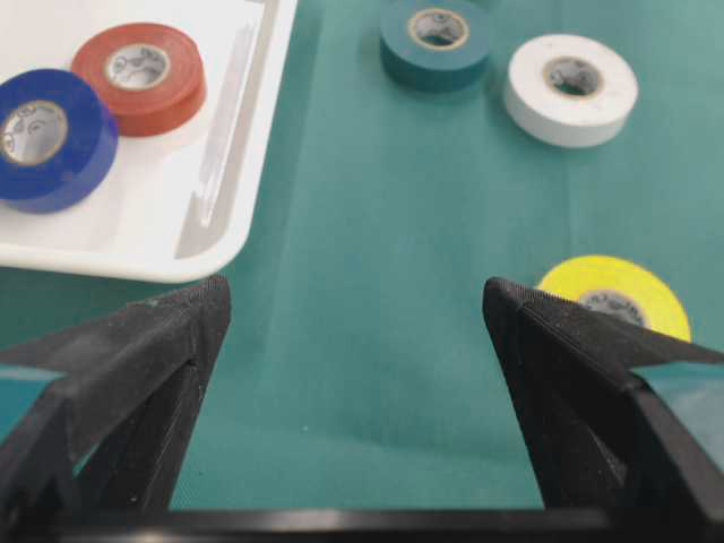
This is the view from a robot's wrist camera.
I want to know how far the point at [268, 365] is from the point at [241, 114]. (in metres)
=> 0.146 metres
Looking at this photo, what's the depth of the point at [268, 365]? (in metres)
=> 0.336 metres
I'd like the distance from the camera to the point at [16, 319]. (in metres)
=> 0.344 metres
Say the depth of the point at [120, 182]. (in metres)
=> 0.385 metres
